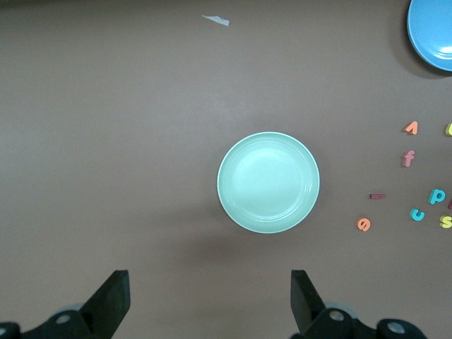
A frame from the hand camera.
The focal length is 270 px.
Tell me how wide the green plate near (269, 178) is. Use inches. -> That'd be about 7.7 inches.
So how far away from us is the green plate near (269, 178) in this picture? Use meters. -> It's roughly 0.544 meters from the lens.
